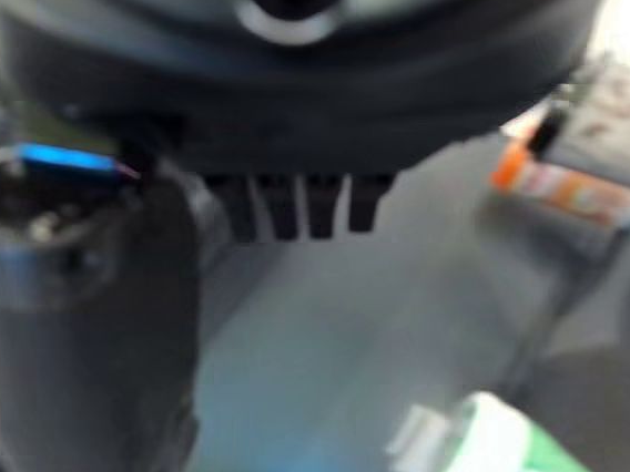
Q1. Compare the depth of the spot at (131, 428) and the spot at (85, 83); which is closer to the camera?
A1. the spot at (85, 83)

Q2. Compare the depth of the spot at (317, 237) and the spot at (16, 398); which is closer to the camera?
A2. the spot at (16, 398)

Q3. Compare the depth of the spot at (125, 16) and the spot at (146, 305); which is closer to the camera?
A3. the spot at (125, 16)

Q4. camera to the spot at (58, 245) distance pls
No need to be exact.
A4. 5 centimeters

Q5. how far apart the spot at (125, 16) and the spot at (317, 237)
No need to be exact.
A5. 9 centimeters

